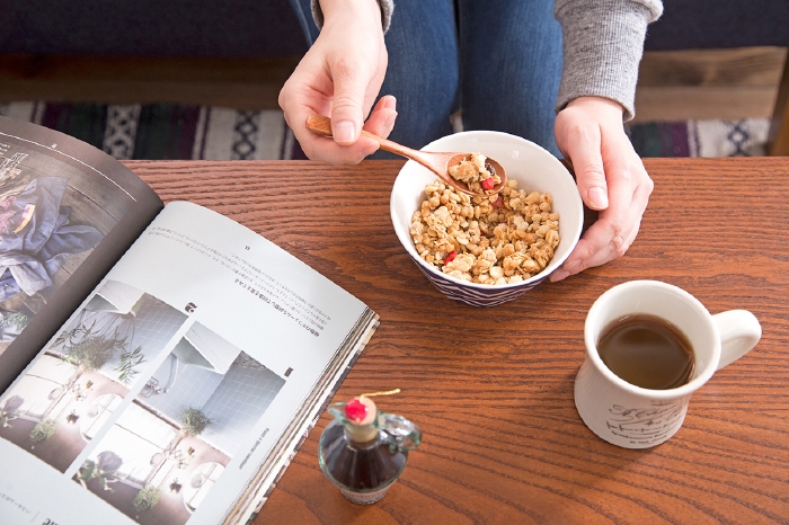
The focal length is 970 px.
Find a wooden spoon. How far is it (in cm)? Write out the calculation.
Pixel: (422, 158)
Opposite edges: (307, 119), (505, 183)
Size in the image = √((505 − 307)² + (183 − 119)²) = 208 px
True size ≈ 14.3 cm
Distance = focal length × true size / size in the image = 970 × 14.3 / 208 = 66.7 cm
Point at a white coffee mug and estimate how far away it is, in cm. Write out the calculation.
Pixel: (647, 405)
Opposite edges: (586, 425), (744, 310)
Size in the image = √((744 − 586)² + (425 − 310)²) = 195 px
True size ≈ 11.7 cm
Distance = focal length × true size / size in the image = 970 × 11.7 / 195 = 58.2 cm
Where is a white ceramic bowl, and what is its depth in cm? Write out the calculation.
Pixel: (516, 169)
Opposite edges: (395, 230), (575, 187)
Size in the image = √((575 − 395)² + (230 − 187)²) = 185 px
True size ≈ 12.8 cm
Distance = focal length × true size / size in the image = 970 × 12.8 / 185 = 67.1 cm
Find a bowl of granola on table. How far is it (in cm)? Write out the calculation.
Pixel: (489, 223)
Opposite edges: (397, 232), (582, 207)
Size in the image = √((582 − 397)² + (232 − 207)²) = 187 px
True size ≈ 12.8 cm
Distance = focal length × true size / size in the image = 970 × 12.8 / 187 = 66.4 cm
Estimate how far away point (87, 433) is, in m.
0.61
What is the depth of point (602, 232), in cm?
65.8
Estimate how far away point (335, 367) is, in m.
0.64
